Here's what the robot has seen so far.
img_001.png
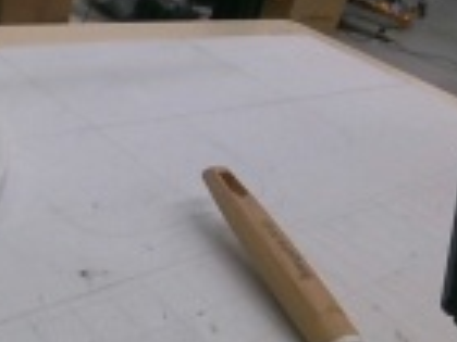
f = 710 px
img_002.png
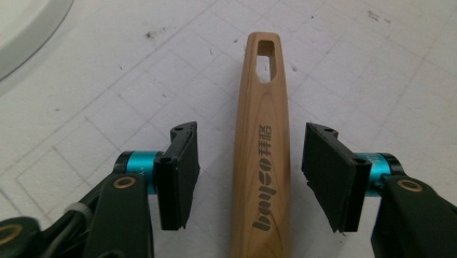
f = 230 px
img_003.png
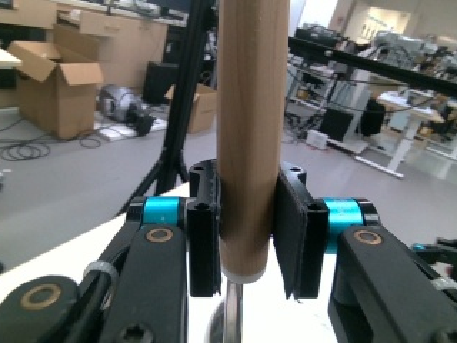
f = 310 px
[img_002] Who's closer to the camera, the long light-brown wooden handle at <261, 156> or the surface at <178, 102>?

The long light-brown wooden handle at <261, 156>

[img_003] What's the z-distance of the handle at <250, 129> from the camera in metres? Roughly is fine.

0.09 m

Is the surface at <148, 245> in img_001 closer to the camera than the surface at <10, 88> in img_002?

No

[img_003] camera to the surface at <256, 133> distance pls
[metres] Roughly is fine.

0.09 m

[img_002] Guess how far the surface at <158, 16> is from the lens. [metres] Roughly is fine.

0.15 m

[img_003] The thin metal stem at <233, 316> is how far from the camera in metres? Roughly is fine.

0.11 m

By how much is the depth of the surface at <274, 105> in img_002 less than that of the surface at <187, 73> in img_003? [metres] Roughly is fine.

1.28 m

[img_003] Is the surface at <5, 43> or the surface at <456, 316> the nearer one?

The surface at <456, 316>

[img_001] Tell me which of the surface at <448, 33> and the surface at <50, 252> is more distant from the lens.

The surface at <448, 33>

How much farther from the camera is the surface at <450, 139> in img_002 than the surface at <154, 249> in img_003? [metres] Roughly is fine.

0.06 m

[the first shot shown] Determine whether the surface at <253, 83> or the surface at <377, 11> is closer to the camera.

The surface at <253, 83>

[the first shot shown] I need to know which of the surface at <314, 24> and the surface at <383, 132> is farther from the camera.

The surface at <314, 24>

